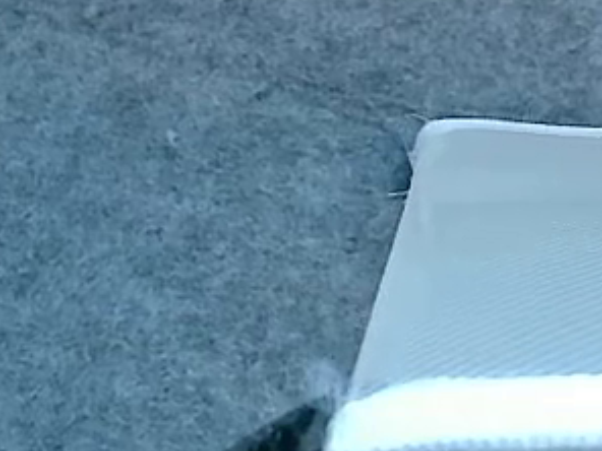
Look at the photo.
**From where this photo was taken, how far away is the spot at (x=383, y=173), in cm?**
Roughly 29.7 centimeters from the viewpoint.

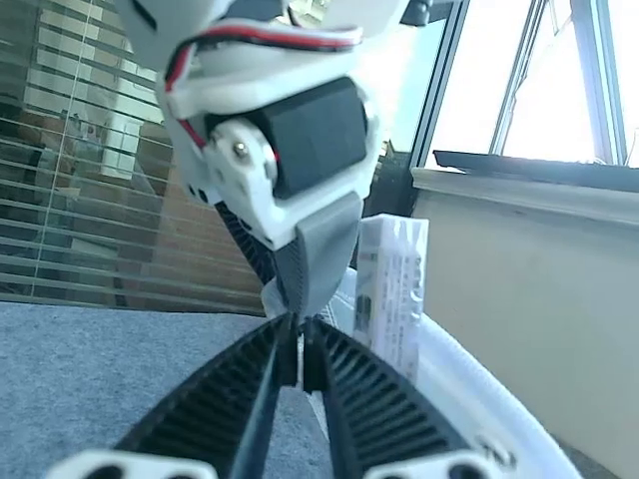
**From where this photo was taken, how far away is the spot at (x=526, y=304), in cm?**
Roughly 54.7 centimeters from the viewpoint.

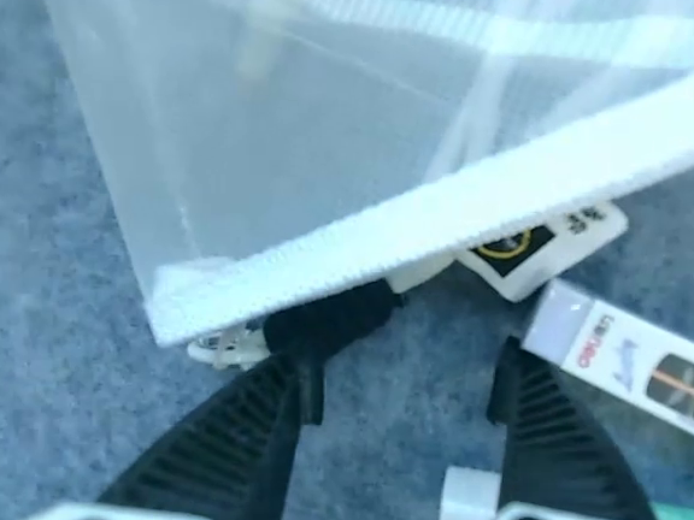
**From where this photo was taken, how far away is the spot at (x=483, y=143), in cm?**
Roughly 12.1 centimeters from the viewpoint.

